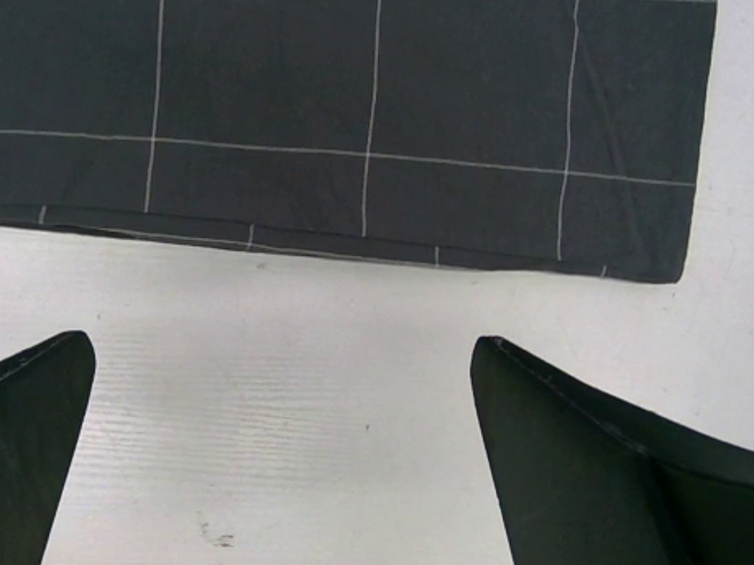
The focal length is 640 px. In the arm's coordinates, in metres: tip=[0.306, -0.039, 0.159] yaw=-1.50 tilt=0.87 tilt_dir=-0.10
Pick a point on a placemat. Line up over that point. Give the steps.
Placemat: pixel (280, 68)
Where the gripper would land: (232, 302)
Error right in the image ≈ 0.019 m
Error up in the image ≈ 0.104 m
Image right, in the arm's axes = (cos(yaw), sin(yaw)) = (cos(-1.50), sin(-1.50)) = (0.071, -0.997)
Image up, in the arm's axes = (-sin(yaw), cos(yaw)) = (0.997, 0.071)
Move = error right × image right + error up × image up = 0.019 × (0.071, -0.997) + 0.104 × (0.997, 0.071) = (0.105, -0.012) m
Target = tip + move = (0.306, -0.039) + (0.105, -0.012) = (0.411, -0.051) m
Distance to move = √(0.105² + (-0.012)²) = 0.106 m
Lined up before the move (within 0.02 m)? 0.106 ≥ 0.02, so no
